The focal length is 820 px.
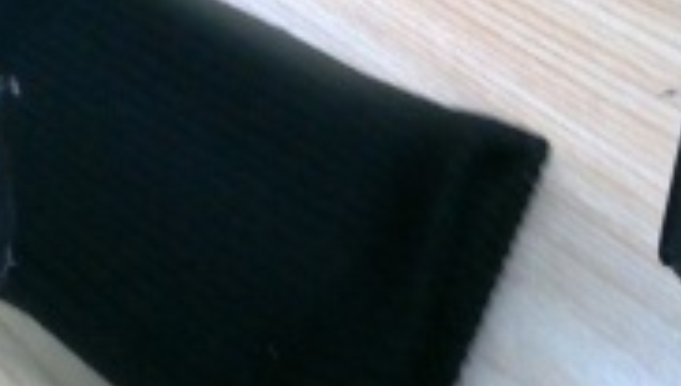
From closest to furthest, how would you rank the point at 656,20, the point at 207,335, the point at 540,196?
the point at 207,335, the point at 540,196, the point at 656,20

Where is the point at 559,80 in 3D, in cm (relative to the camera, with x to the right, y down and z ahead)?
(4.6, -2.4, 17.8)

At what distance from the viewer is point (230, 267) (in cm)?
14.7

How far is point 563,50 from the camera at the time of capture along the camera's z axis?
7.14 inches

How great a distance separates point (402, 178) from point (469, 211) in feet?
0.045

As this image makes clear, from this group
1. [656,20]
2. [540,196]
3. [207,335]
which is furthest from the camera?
[656,20]

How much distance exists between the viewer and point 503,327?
15.3cm

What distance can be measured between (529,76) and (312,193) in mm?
57

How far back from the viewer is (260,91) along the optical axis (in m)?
0.163

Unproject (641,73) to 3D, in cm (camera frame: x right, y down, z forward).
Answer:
(6.5, -2.6, 18.1)

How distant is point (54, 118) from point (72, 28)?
0.022 meters

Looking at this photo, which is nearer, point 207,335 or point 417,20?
point 207,335

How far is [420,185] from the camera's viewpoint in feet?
0.513

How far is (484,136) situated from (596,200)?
0.025 metres

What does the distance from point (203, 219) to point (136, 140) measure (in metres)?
0.021

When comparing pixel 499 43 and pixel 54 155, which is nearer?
pixel 54 155

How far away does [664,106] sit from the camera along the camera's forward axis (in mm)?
178

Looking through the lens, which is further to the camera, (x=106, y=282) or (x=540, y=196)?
(x=540, y=196)

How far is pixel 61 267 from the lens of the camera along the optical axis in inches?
5.66

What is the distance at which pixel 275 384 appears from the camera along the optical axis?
0.140 meters

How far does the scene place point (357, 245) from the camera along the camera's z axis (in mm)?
152

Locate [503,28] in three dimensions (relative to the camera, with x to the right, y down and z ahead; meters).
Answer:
(0.036, -0.037, 0.182)

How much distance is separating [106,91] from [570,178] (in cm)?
9.4
